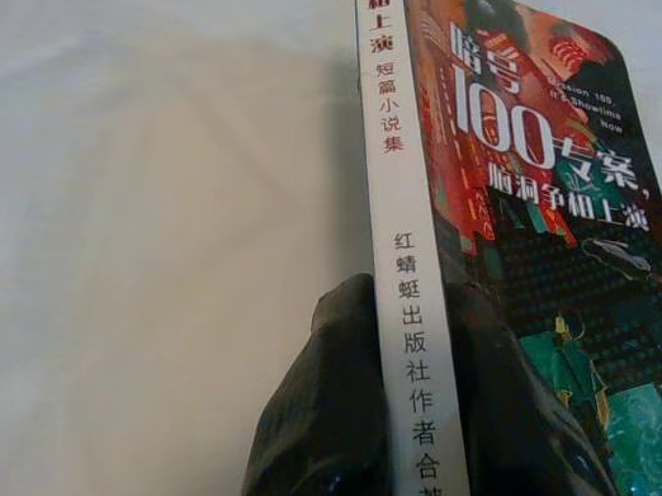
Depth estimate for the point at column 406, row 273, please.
3.1 in
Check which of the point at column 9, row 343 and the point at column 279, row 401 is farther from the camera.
The point at column 9, row 343
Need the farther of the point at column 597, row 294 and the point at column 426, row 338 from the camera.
The point at column 597, row 294
